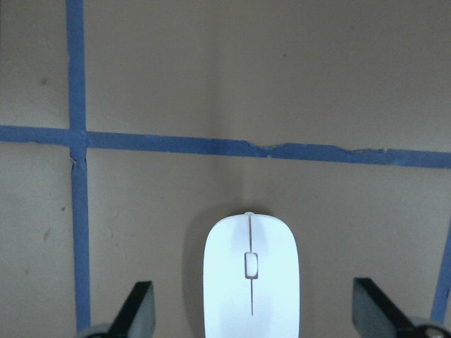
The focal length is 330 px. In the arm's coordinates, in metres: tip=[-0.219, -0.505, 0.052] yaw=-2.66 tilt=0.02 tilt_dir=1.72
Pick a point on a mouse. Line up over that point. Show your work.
Mouse: pixel (251, 262)
Spot straight below the gripper: (248, 263)
Error right in the picture ≈ 0.002 m
Error up in the picture ≈ 0.000 m
Picture right, in the arm's axes = (cos(yaw), sin(yaw)) = (cos(-2.66), sin(-2.66)) = (-0.886, -0.463)
Picture up, in the arm's axes = (-sin(yaw), cos(yaw)) = (0.463, -0.886)
Move = error right × picture right + error up × picture up = 0.002 × (-0.886, -0.463) + 0.000 × (0.463, -0.886) = (-0.002, -0.001) m
Target = tip + move = (-0.219, -0.505) + (-0.002, -0.001) = (-0.221, -0.506) m
Length of the move = √((-0.002)² + (-0.001)²) = 0.002 m
Lined up before moving (within 0.02 m)? 0.002 < 0.02, so yes
